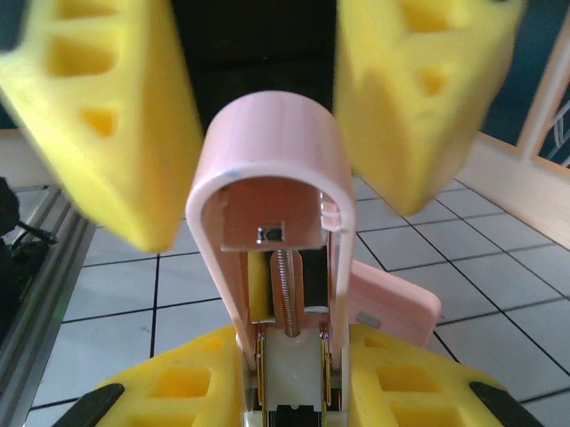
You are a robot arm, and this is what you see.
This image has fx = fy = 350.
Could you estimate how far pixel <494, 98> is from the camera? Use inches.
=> 25.1
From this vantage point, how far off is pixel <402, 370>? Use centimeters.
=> 7.0
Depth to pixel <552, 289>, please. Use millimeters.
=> 455
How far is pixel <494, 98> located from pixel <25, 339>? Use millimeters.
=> 790
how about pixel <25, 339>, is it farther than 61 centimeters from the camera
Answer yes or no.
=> No.
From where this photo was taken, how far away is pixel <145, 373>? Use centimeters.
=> 6.8
